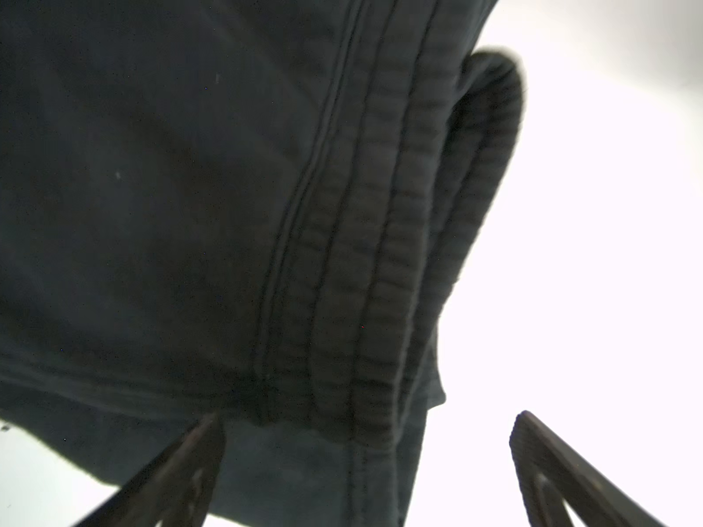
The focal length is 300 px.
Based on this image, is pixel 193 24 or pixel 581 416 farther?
pixel 581 416

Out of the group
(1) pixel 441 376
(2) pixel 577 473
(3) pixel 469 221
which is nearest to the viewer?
(2) pixel 577 473

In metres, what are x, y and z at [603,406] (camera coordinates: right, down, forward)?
(0.176, 0.093, 0.200)

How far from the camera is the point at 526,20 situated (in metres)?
0.189

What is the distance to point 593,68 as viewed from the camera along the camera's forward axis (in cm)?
19.3

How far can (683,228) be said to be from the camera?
7.89 inches

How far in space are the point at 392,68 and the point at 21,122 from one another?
120mm

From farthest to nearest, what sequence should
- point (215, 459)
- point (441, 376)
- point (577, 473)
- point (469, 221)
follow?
point (441, 376)
point (469, 221)
point (215, 459)
point (577, 473)

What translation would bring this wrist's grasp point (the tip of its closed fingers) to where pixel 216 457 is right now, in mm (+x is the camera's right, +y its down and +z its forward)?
(-46, 8, 1)

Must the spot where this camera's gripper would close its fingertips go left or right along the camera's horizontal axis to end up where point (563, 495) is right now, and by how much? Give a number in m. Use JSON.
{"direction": "right", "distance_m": 0.047}

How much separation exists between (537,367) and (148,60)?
251 millimetres

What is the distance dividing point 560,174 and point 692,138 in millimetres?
106

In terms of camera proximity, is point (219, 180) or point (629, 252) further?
point (629, 252)

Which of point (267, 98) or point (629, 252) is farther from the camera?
point (629, 252)

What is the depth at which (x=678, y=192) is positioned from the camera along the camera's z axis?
19.9cm

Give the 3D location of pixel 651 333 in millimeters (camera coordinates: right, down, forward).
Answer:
(213, 47, 201)

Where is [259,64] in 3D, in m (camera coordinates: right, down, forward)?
(-0.030, -0.061, 0.098)

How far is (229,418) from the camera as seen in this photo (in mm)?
112

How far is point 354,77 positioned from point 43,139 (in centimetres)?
10.1

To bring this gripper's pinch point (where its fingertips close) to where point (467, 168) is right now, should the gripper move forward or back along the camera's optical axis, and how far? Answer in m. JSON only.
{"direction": "forward", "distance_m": 0.025}

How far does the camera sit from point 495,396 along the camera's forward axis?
19.5cm

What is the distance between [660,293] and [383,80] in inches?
9.69

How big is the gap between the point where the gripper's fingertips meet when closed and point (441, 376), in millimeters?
114

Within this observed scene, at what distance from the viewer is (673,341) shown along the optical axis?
0.202 m

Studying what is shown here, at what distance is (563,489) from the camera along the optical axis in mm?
70

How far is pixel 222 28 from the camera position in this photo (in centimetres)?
9.8

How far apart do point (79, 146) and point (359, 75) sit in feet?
0.305
